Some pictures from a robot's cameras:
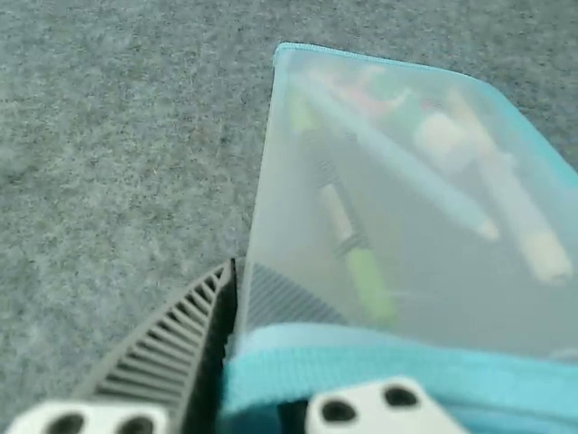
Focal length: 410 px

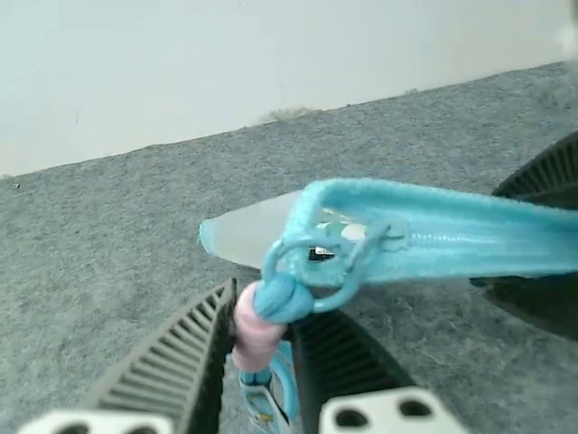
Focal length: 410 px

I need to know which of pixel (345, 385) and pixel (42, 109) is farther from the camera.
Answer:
pixel (42, 109)
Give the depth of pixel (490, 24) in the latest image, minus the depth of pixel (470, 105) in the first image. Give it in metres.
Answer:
0.19
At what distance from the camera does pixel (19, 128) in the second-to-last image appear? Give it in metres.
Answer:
0.22
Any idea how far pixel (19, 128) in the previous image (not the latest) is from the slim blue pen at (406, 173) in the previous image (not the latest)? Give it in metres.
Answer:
0.21
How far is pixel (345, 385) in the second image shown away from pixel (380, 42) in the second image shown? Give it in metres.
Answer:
0.42
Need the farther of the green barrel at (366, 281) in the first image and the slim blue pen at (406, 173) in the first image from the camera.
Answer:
slim blue pen
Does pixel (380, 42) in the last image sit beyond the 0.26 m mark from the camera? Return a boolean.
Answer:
true
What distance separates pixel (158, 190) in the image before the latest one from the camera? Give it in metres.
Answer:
0.21
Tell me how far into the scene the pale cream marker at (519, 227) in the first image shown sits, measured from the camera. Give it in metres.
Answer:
0.21
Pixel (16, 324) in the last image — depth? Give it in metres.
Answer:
0.30
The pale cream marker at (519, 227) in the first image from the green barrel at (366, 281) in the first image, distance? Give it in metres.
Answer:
0.09
